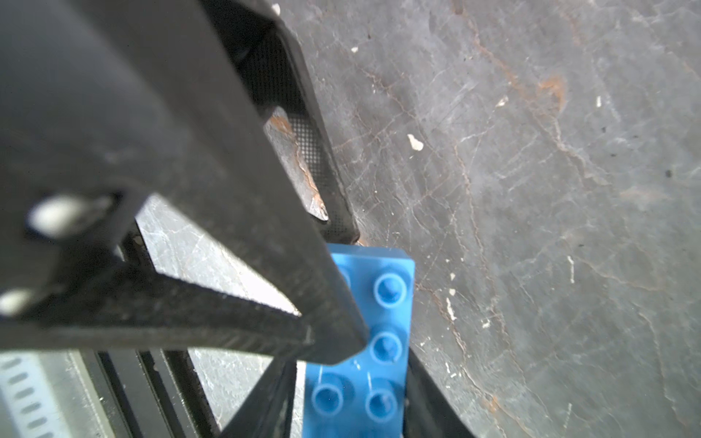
How far do I need to slide sideways to line up with the blue brick at [354, 393] (millimeters)?
Answer:
Right by 3 millimetres
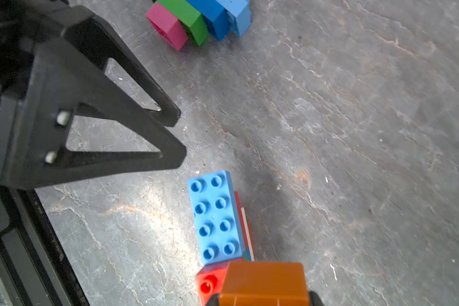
How far do I need to slide sideways to line up with the blue brick at [217, 220] (millimeters)?
Answer:
Left by 36 millimetres
